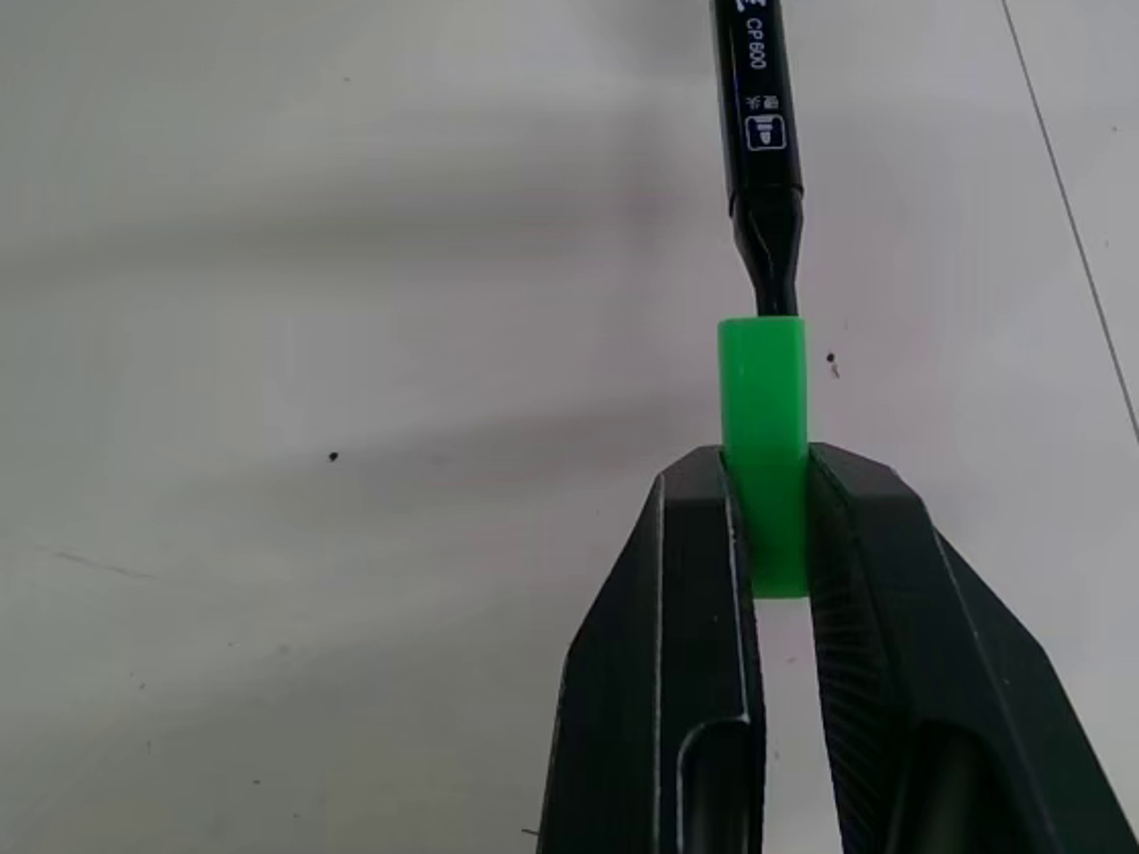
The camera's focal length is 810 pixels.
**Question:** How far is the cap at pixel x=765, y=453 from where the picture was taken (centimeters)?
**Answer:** Around 10 centimeters.

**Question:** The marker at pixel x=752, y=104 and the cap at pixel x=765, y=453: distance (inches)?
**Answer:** Around 2 inches.

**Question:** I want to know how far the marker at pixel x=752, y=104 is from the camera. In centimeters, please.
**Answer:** Around 12 centimeters.

